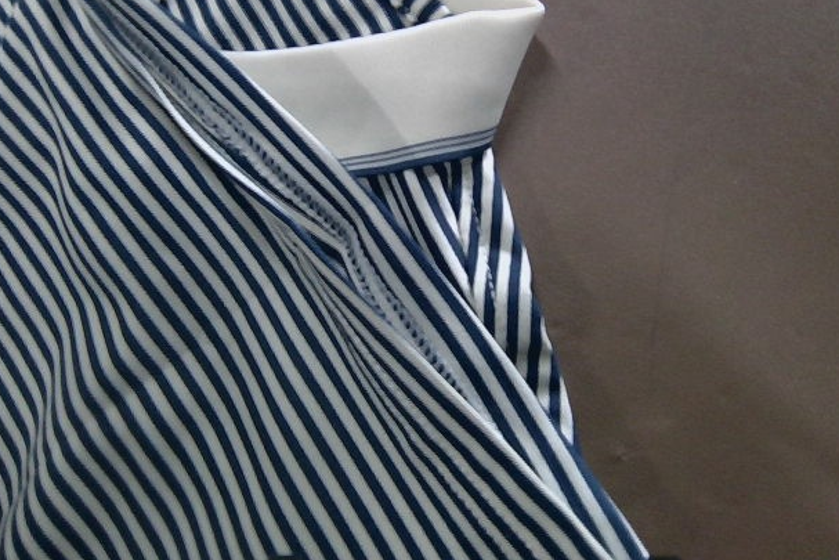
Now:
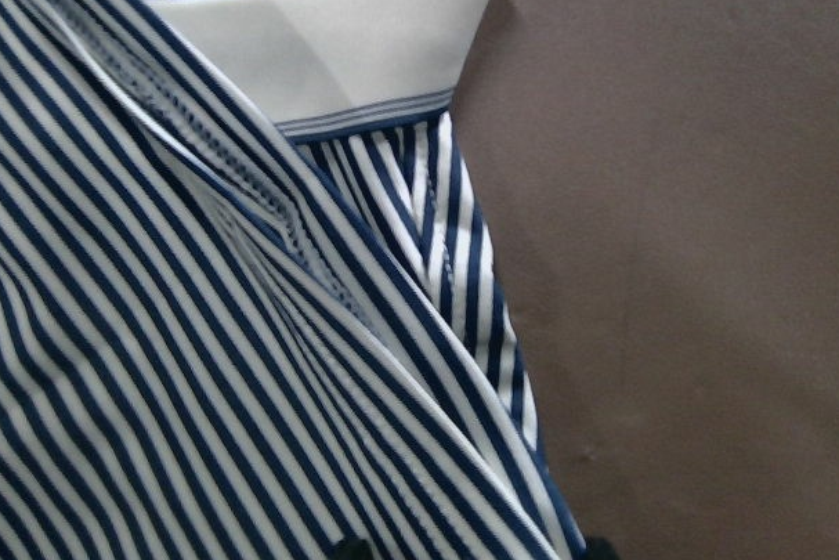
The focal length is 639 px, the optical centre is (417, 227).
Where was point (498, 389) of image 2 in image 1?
[537, 392]
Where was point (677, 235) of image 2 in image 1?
[700, 257]
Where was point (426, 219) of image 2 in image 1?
[471, 242]
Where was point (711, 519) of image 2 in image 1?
[735, 516]
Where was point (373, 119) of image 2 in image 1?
[425, 155]
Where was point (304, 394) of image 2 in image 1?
[365, 398]
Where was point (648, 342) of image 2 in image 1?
[675, 354]
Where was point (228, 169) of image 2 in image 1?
[296, 198]
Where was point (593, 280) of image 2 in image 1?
[623, 297]
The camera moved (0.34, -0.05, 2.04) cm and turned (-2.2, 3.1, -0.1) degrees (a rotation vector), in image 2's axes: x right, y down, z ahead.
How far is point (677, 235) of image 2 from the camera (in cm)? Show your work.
Same point in image 1: (700, 257)
Lens distortion: small
Without the rotation = (700, 257) rotated by (2.2, -3.1, 0.1) degrees = (659, 232)
Parallax in x = 659 - 677 = -18 px
Pixels from centre = 659 - 417 = 242 px
Depth = (focal length * move right - pixels from centre * move ahead) / parallax = (639 * 0.34 - 242 * 2.04) / (-18) = (217.26 - 493.68) / (-18) = -276.42 / (-18) = 15.4 cm
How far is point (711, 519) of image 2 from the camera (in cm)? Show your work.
Same point in image 1: (735, 516)
Lens distortion: small
Without the rotation = (735, 516) rotated by (2.2, -3.1, 0.1) degrees = (688, 481)
Parallax in y = 481 - 519 = -38 px
Pixels from centre = 481 - 227 = 254 px
Depth = (focal length * move down - pixels from centre * move ahead) / parallax = (639 * (-0.05) - 254 * 2.04) / (-38) = (-31.95 - 518.16) / (-38) = -550.11 / (-38) = 14.5 cm
